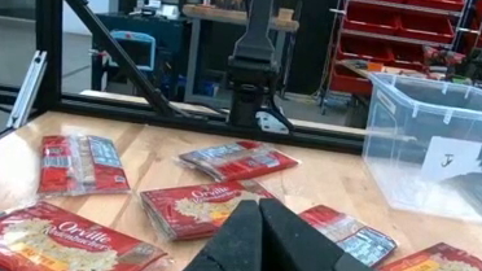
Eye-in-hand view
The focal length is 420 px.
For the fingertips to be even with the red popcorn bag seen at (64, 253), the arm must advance 20.4 cm.
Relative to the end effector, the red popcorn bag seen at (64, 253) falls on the left.
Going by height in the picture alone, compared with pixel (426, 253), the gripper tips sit higher.
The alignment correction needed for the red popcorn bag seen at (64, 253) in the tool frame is 13.8 cm left and 15.6 cm down.
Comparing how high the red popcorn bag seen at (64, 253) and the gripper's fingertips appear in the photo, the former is lower.
